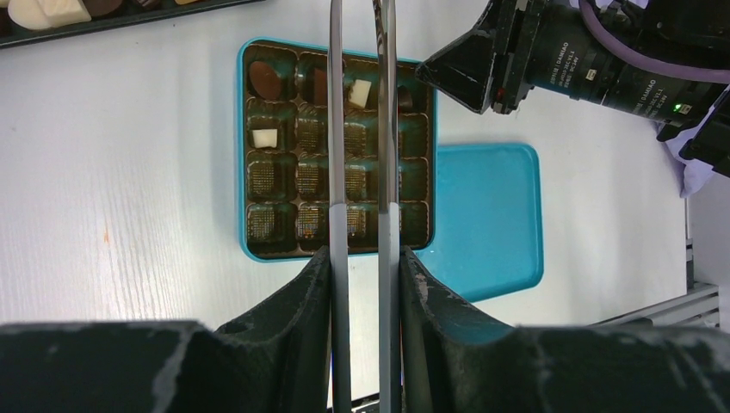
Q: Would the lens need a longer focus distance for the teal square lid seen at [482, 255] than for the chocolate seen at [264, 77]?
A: Yes.
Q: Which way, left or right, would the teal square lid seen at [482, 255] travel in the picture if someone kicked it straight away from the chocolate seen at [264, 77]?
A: Right.
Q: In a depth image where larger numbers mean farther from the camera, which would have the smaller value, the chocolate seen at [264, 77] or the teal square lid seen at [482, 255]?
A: The chocolate.
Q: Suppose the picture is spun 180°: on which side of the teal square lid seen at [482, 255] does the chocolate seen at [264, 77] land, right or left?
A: Right.
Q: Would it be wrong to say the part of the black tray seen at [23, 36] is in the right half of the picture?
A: Yes.
